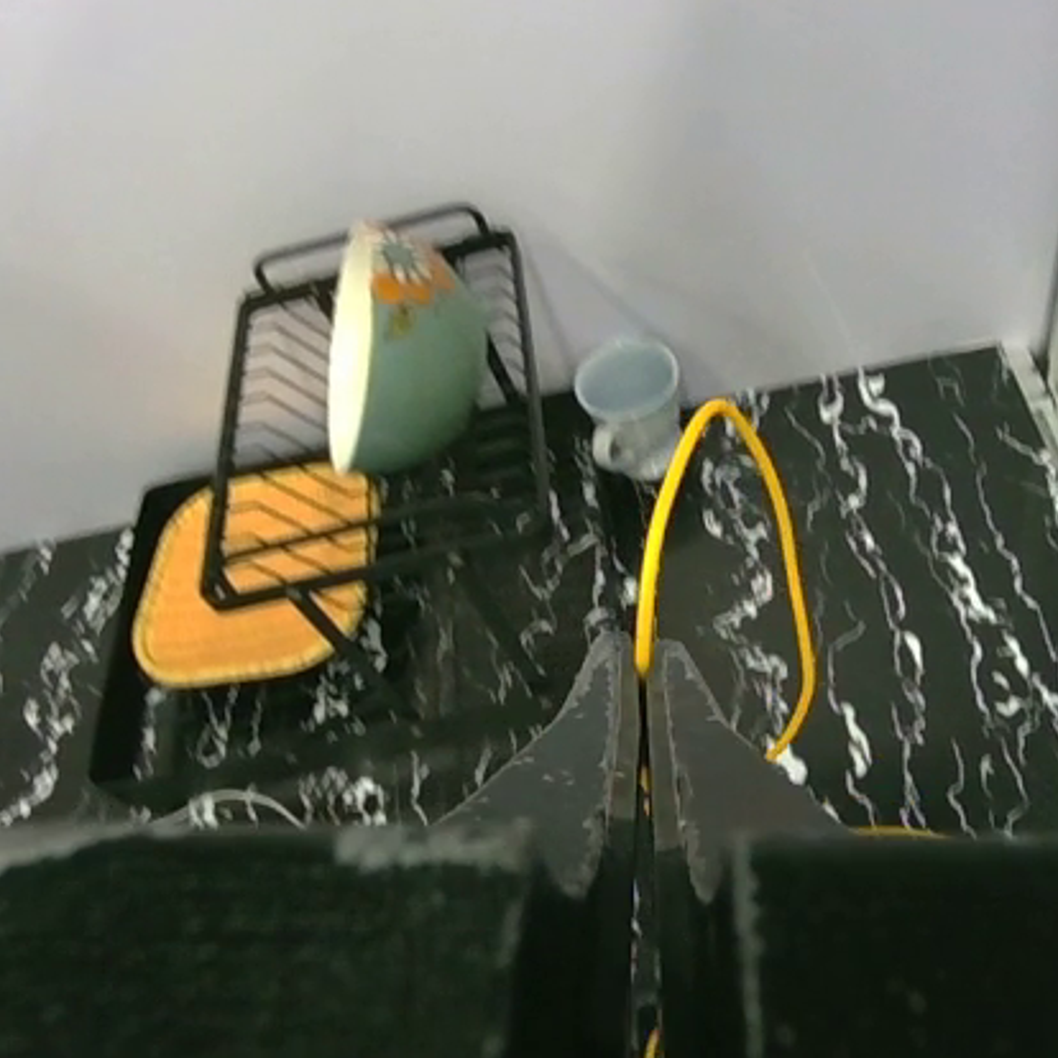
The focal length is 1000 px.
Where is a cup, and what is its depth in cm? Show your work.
Position in the image: (629, 379)
Edges: (627, 341), (627, 474)
Span in pixels = 474 - 341 = 133 px
Actual span ≈ 11.0 cm
Depth = focal length * actual span / span in pixels = 1000 * 11.0 / 133 = 82.7 cm
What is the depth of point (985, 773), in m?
0.10
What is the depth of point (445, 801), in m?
0.73
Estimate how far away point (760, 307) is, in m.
0.83
